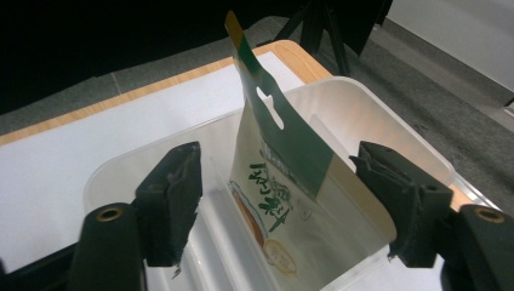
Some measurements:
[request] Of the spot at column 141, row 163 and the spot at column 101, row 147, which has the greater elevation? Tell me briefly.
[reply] It's the spot at column 141, row 163.
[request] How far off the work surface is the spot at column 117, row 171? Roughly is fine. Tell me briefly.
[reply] Its height is 81 millimeters.
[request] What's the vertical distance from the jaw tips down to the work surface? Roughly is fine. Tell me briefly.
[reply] I'd estimate 154 millimeters.
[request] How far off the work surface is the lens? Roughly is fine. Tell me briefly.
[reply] The camera is at 248 millimeters.
